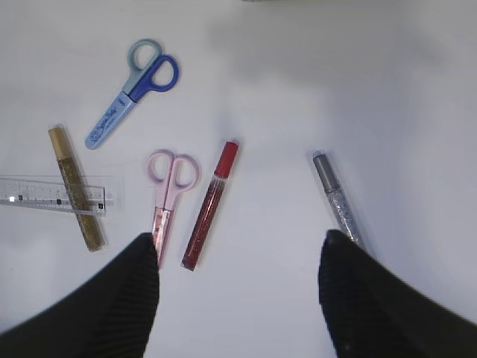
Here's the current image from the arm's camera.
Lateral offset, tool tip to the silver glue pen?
Right by 85 millimetres

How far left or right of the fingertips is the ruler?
Left by 210 millimetres

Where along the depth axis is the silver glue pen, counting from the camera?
315 millimetres

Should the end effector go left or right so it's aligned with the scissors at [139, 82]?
Left

